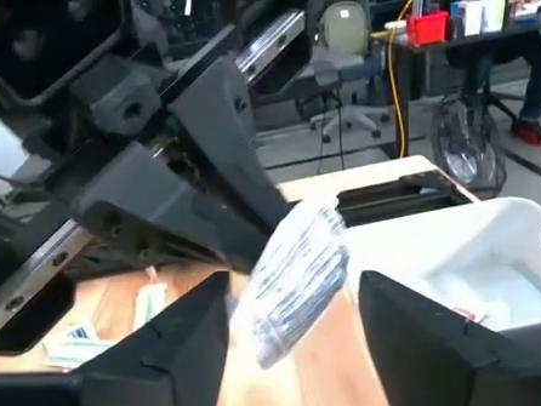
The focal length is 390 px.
1. Looking down the gripper's axis, how far ahead of the tips is the white bin at (x=467, y=252)?
277 millimeters
2. left or right of the jaws: the white bin at (x=467, y=252)
right
